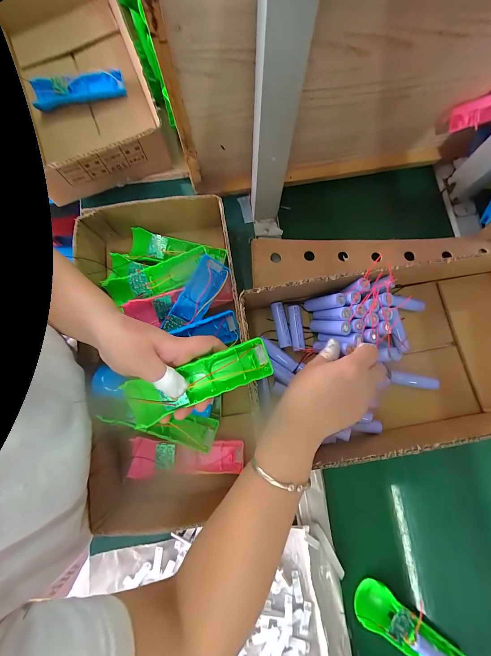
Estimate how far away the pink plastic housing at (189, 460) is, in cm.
38.4
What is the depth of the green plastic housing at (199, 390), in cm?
28.9
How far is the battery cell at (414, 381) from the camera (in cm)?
39.9
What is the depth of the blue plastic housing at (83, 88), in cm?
48.5
